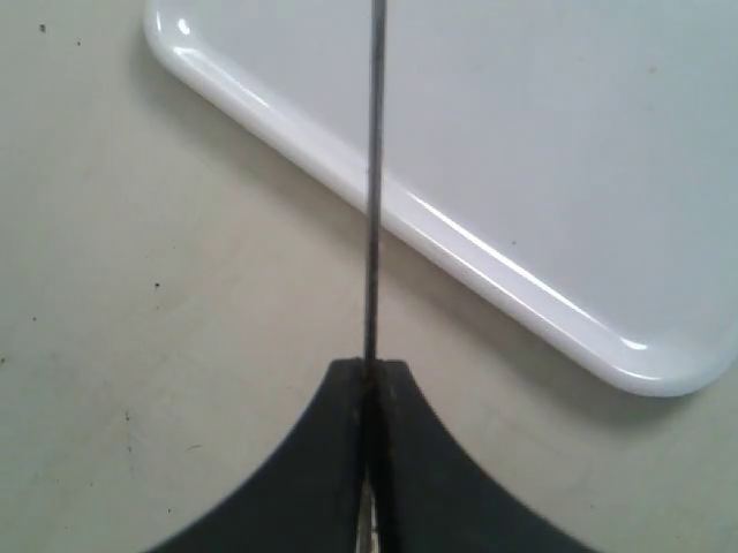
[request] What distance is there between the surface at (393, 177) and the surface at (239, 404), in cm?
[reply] Around 10.6 cm
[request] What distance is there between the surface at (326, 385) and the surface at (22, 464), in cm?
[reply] Around 19.0 cm
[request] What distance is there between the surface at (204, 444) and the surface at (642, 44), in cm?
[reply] Around 22.3 cm
